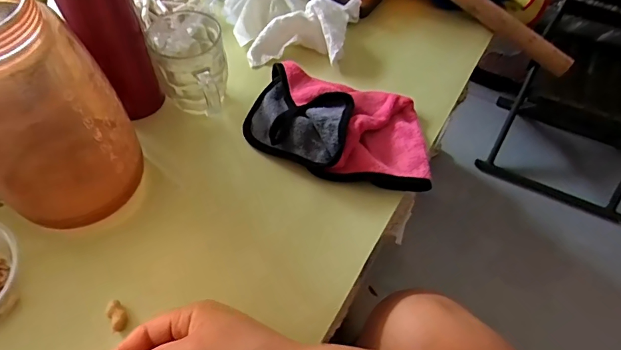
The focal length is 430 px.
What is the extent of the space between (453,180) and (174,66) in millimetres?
927

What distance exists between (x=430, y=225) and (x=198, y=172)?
1.002 meters

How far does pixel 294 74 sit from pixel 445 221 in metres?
0.911

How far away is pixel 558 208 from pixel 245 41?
3.118 feet

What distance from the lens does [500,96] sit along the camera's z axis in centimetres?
122.8

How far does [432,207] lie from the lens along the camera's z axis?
4.214 feet

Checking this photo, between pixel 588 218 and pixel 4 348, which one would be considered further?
pixel 588 218

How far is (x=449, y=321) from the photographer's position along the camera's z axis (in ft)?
1.231

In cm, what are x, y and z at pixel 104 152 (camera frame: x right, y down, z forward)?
(-17.1, -1.8, 35.5)

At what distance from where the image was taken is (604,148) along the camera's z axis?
1265mm

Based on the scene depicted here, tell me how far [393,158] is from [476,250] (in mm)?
901

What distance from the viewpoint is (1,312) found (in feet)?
1.161

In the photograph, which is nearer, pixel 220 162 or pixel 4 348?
pixel 4 348

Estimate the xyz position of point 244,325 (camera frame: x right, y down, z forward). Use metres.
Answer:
(-0.045, 0.102, 0.292)

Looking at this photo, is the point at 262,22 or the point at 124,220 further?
the point at 262,22

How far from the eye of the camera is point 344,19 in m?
0.543

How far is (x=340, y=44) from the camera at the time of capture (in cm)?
52.6

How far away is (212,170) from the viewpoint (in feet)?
1.481

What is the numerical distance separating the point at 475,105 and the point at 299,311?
0.916 meters

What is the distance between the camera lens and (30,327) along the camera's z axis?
1.217 ft

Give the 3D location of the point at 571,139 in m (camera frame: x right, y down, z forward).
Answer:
(0.742, -0.101, 1.217)

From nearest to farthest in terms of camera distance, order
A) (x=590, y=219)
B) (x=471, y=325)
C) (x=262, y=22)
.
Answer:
(x=471, y=325) < (x=262, y=22) < (x=590, y=219)

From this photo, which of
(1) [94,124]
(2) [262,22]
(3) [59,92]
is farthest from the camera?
(2) [262,22]
